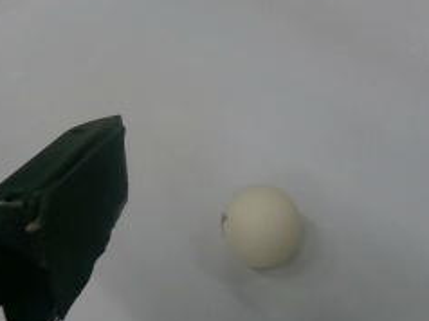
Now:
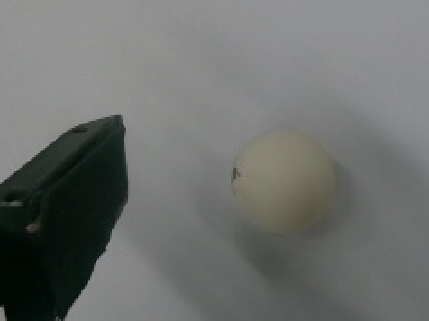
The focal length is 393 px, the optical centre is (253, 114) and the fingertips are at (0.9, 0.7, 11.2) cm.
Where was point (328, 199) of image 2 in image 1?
[301, 240]
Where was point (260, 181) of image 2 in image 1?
[246, 220]
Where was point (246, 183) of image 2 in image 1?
[233, 222]
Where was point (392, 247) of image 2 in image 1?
[359, 282]
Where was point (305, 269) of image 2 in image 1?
[283, 300]
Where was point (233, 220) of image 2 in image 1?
[218, 259]
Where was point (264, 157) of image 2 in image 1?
[249, 202]
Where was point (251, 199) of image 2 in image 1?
[237, 234]
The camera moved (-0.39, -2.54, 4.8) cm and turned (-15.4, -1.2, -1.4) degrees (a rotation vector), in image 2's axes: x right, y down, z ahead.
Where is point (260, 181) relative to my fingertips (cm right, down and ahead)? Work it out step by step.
Match in image 1: (246, 220)
Lens distortion: small
With the camera's turn undone = (246, 220) rotated by (15.4, 1.2, 1.4) degrees = (253, 112)
Shift in y = 112 - 181 = -69 px
Pixels from centre = 112 - 114 = -2 px
Depth = (focal length × move down - pixels from centre × move ahead) / shift = (393 × (-2.54) - (-2) × 4.8) / (-69) = (-998.22 - (-9.6)) / (-69) = -988.62 / (-69) = 14.3 cm
Right of the camera = (x - centre x) × depth / focal length = (260 - 253) × 14.3 / 393 = 0.3 cm
Down from the camera = (y - centre y) × depth / focal length = (181 - 114) × 14.3 / 393 = 2.4 cm
From the fingertips = (right, down, depth) - fingertips = (0.3, 2.4, 14.3) - (0.9, 0.7, 11.2) = (-0.6, 1.7, 3.1) cm
Between the fingers? no
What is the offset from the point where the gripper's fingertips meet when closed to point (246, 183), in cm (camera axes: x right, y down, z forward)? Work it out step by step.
Match in image 1: (233, 222)
Lens distortion: small
With the camera's turn undone = (233, 222) rotated by (15.4, 1.2, 1.4) degrees = (241, 113)
Shift in y = 113 - 183 = -70 px
Pixels from centre = 113 - 114 = -1 px
Depth = (focal length × move down - pixels from centre × move ahead) / shift = (393 × (-2.54) - (-1) × 4.8) / (-70) = (-998.22 - (-4.8)) / (-70) = -993.42 / (-70) = 14.2 cm
Right of the camera = (x - centre x) × depth / focal length = (246 - 253) × 14.2 / 393 = -0.3 cm
Down from the camera = (y - centre y) × depth / focal length = (183 - 114) × 14.2 / 393 = 2.5 cm
From the fingertips = (right, down, depth) - fingertips = (-0.3, 2.5, 14.2) - (0.9, 0.7, 11.2) = (-1.2, 1.8, 3.0) cm
Between the fingers? no
